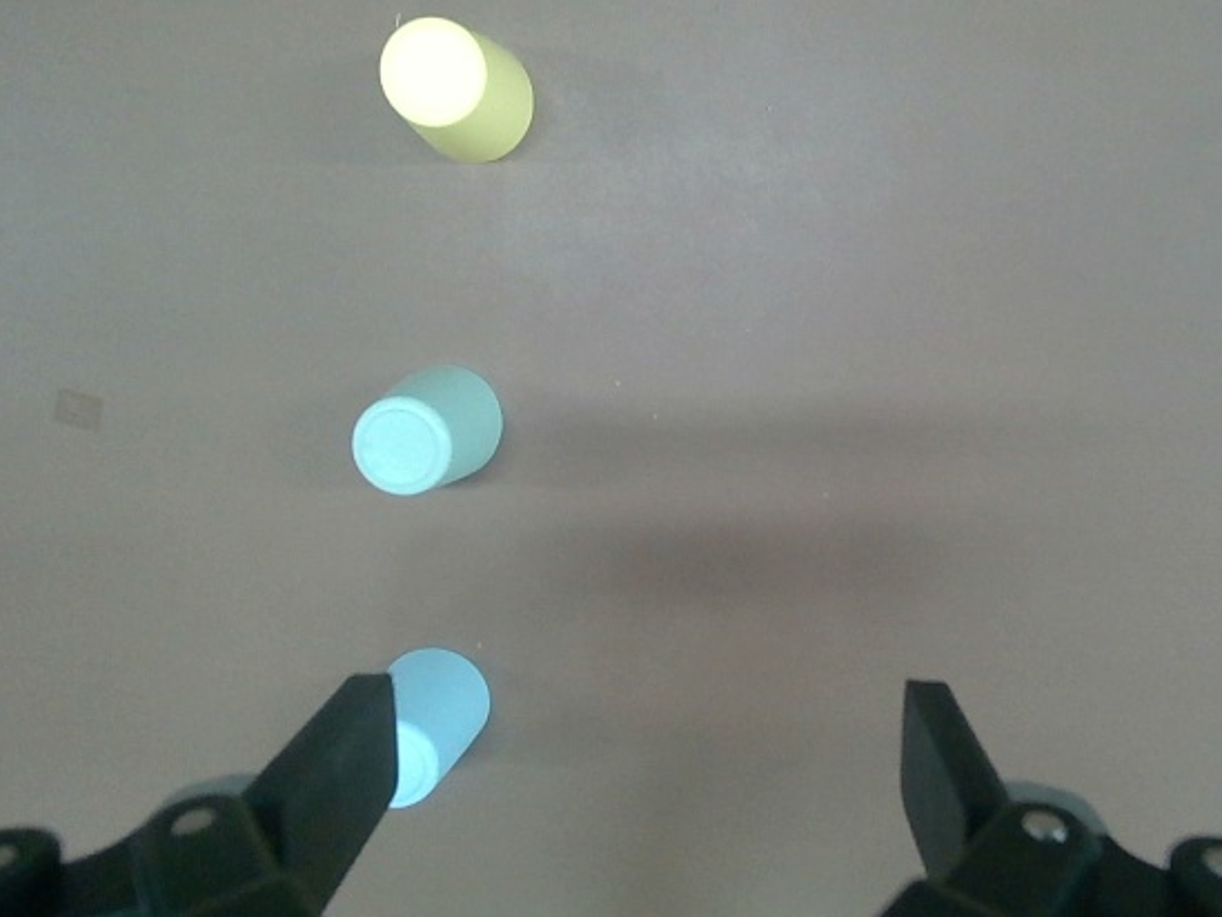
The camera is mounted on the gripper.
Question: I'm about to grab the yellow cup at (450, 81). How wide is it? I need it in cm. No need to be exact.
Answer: I'd estimate 6 centimetres.

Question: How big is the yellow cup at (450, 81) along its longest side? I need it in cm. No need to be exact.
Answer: That's around 10 centimetres.

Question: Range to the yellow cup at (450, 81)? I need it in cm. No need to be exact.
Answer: I'd say 45 centimetres.

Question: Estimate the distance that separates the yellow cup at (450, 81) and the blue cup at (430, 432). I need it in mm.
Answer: It's about 190 millimetres.

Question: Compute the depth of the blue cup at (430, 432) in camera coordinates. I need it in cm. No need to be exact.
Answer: Estimated at 48 centimetres.

